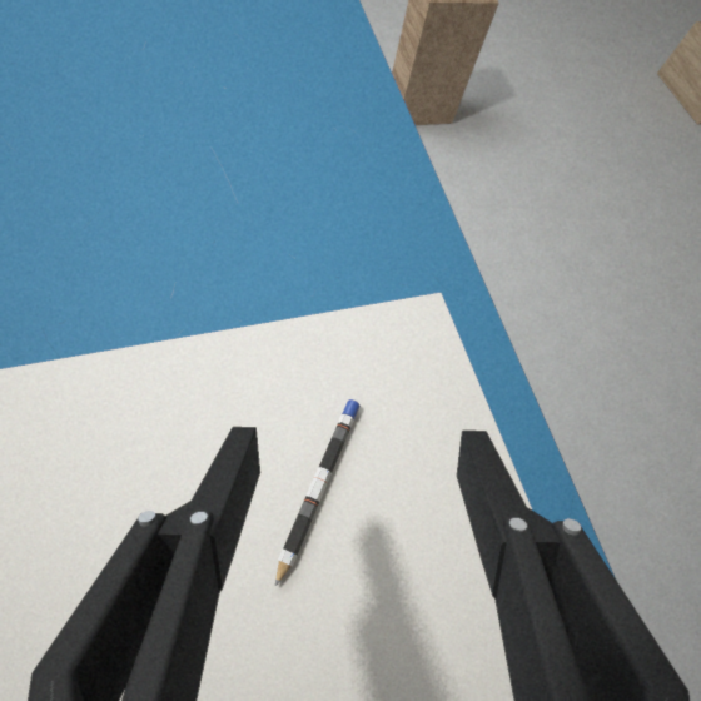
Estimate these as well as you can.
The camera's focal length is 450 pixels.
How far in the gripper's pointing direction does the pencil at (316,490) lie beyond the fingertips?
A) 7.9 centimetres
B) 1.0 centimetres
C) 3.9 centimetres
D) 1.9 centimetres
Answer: A
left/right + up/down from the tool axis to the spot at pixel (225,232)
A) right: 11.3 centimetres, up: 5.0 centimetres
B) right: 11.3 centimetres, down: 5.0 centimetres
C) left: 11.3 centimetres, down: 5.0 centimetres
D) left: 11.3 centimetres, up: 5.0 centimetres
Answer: D
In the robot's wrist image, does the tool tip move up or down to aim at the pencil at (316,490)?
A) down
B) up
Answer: A
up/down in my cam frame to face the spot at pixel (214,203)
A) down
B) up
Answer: B
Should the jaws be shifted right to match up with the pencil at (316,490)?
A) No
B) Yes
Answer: A
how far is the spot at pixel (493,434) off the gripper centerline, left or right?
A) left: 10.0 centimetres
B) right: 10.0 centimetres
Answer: B
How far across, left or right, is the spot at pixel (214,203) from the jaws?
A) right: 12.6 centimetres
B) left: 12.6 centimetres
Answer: B
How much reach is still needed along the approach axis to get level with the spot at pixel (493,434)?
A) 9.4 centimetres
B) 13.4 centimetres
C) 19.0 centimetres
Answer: B
